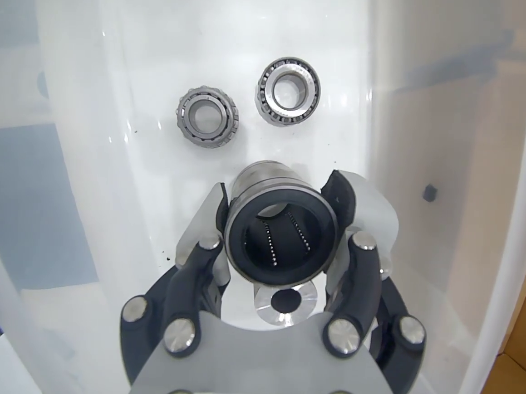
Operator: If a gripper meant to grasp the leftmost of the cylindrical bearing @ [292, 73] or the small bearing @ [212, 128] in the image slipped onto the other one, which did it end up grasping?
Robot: The cylindrical bearing
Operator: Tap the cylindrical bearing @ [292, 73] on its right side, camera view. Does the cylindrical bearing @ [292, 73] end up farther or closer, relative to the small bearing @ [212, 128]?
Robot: Closer
